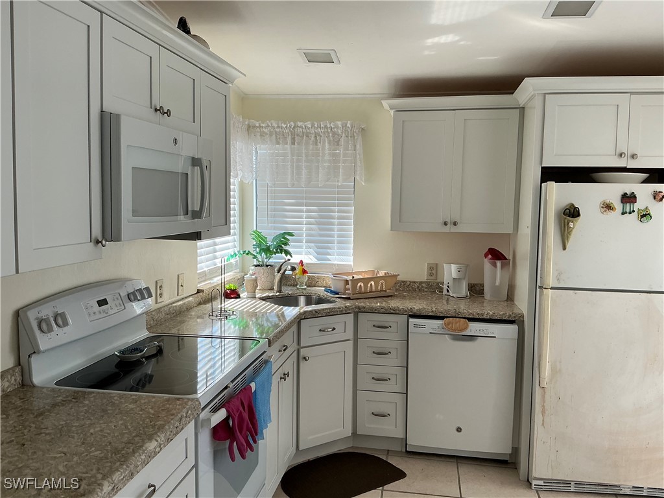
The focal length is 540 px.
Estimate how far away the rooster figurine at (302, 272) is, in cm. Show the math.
Endpoints: (301, 260), (302, 288)
Physical size ≈ 20.3 cm
Size in the image = sqrt((302 - 301)^2 + (288 - 260)^2) = 28 px
Depth = focal length * physical size / size in the image = 540 * 20.3 / 28 = 391.5 cm
